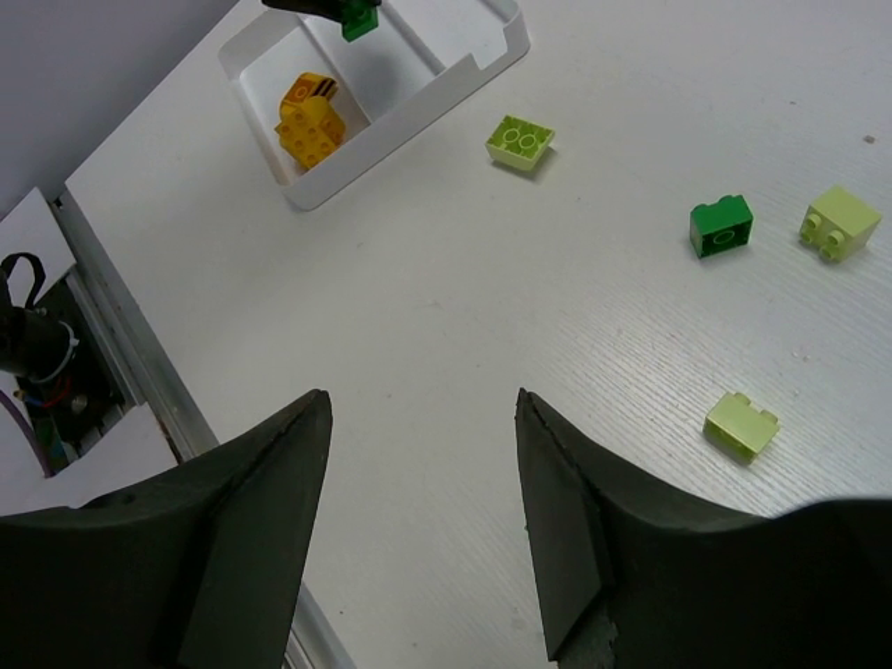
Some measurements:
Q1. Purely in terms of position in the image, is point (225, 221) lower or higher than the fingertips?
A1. Higher.

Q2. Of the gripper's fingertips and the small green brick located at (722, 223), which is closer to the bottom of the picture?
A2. The gripper's fingertips.

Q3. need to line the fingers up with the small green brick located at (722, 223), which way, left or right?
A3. right

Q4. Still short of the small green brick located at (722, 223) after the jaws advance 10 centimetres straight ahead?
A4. Yes.

